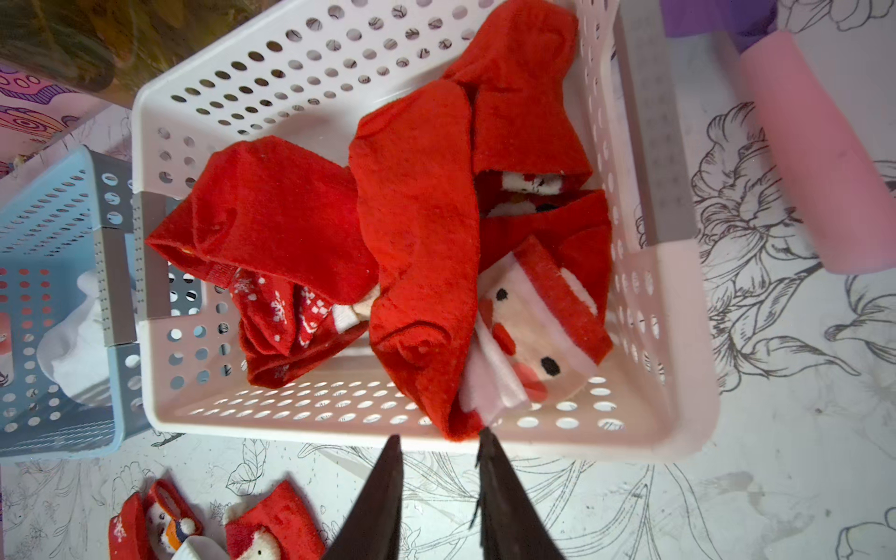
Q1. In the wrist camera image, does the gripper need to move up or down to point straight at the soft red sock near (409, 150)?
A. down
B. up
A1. B

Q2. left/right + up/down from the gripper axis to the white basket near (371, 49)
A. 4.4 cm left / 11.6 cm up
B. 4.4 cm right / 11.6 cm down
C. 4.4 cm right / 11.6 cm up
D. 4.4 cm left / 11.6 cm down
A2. A

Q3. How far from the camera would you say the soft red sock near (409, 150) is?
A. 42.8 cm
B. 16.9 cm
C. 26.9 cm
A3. B

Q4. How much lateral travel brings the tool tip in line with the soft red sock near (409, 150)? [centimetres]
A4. 1.8 cm left

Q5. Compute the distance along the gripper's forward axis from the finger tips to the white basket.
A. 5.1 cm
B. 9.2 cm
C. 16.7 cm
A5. C

